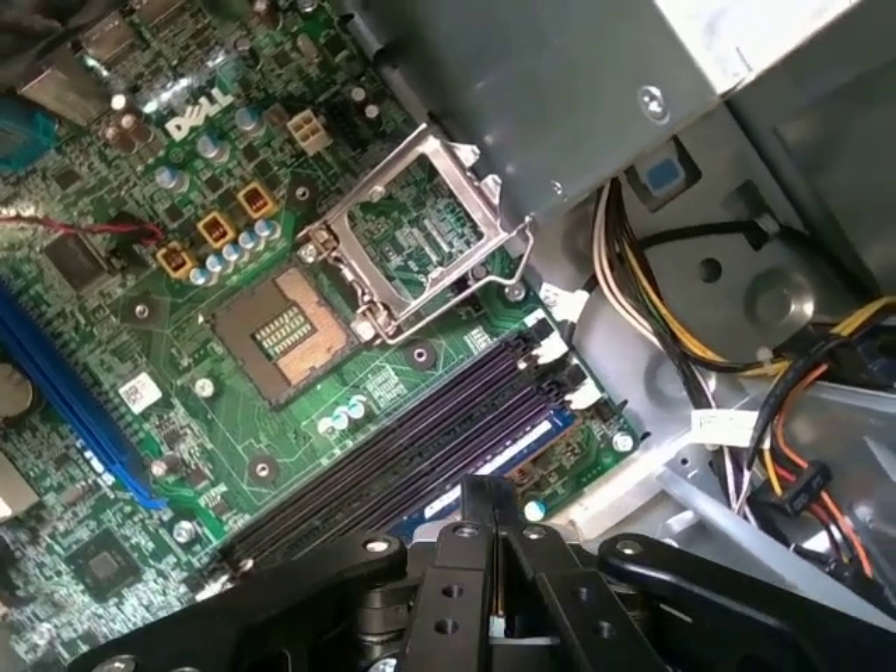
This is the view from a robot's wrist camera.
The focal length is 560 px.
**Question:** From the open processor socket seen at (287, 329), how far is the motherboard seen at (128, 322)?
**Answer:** 6.0 centimeters

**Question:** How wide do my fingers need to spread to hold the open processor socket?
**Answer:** 4.0 centimeters

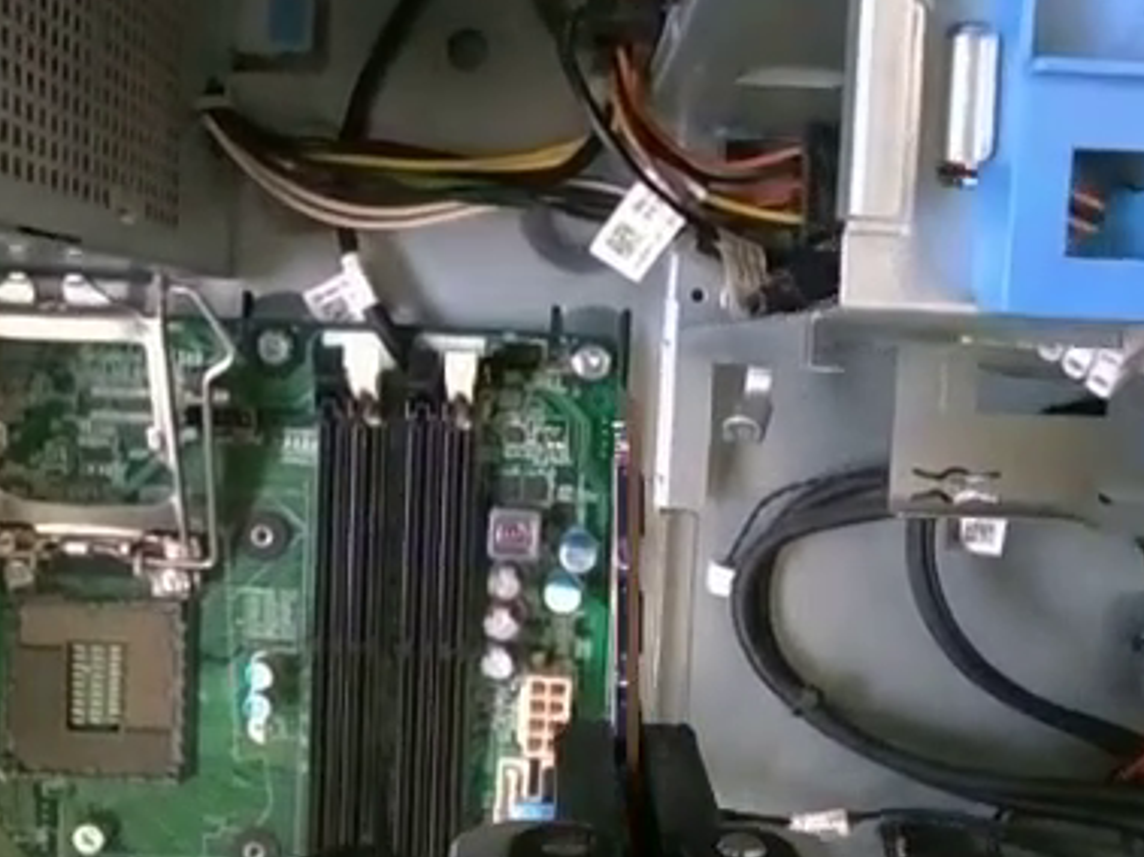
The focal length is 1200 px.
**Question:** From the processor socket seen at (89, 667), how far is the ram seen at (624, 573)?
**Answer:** 12.7 centimeters

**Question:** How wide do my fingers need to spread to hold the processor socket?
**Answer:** 4.0 centimeters

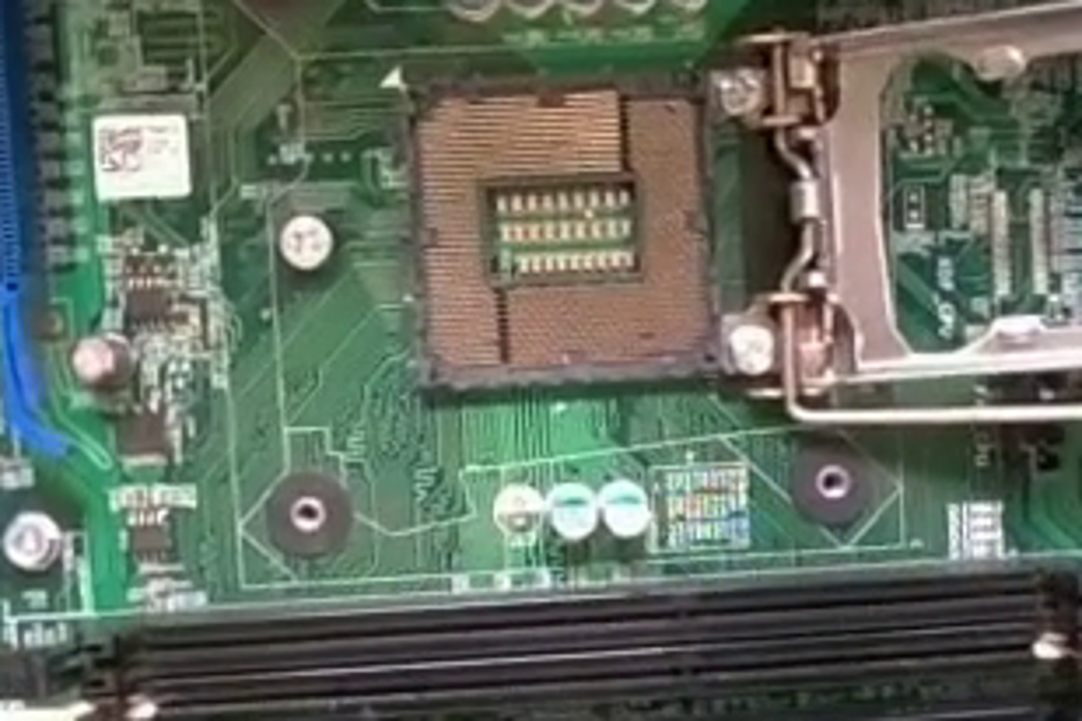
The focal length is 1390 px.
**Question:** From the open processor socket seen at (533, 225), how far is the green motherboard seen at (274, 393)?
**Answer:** 4.3 centimeters

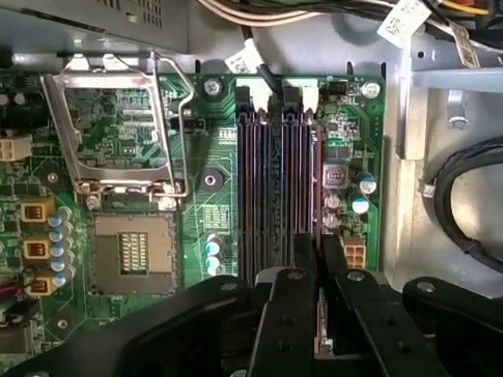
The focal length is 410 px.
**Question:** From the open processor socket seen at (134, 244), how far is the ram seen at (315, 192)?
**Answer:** 9.1 centimeters

